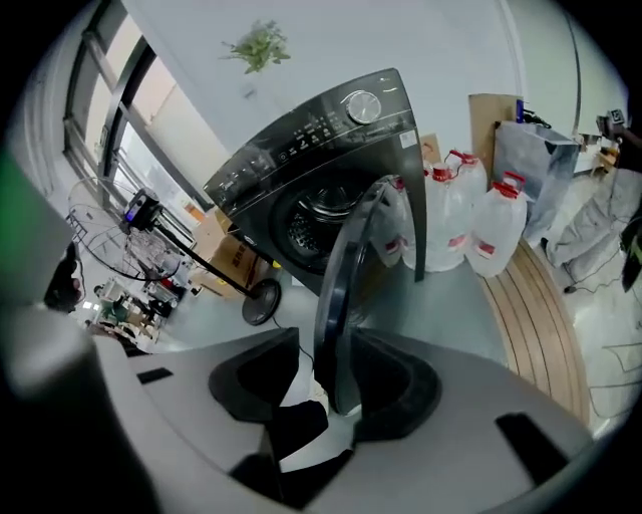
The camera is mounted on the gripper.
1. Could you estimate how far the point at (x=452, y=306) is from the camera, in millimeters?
570
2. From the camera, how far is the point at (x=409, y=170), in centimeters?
30.9
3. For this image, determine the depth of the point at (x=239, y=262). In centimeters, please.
132.5
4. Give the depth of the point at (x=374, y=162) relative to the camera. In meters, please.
0.303
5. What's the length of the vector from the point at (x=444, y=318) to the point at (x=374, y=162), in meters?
0.722
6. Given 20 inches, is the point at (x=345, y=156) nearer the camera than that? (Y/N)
Y.
